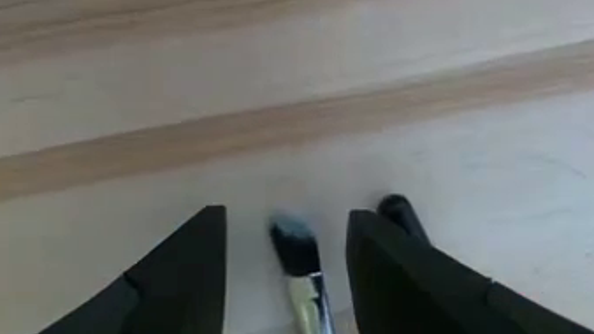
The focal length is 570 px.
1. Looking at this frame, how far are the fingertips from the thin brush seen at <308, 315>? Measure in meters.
roughly 0.020 meters
